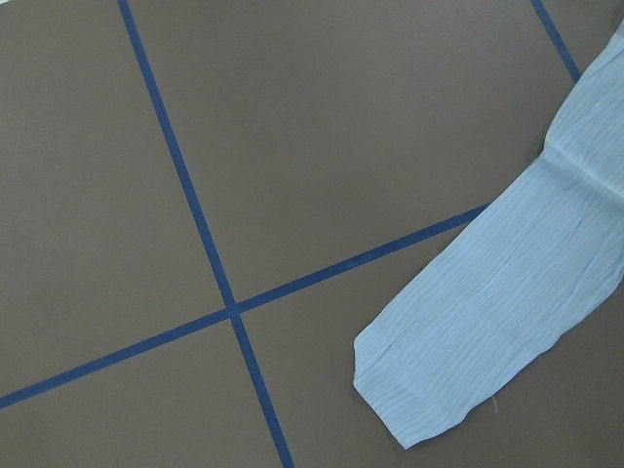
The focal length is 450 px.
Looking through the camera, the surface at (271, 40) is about 469 mm away.
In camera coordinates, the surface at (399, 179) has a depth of 440 mm.
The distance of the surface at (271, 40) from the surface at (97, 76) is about 184 mm.
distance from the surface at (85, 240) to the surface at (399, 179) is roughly 310 mm
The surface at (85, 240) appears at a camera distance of 440 mm.
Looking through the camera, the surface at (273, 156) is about 448 mm away.
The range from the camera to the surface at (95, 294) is 431 mm.
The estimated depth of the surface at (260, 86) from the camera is 461 mm.
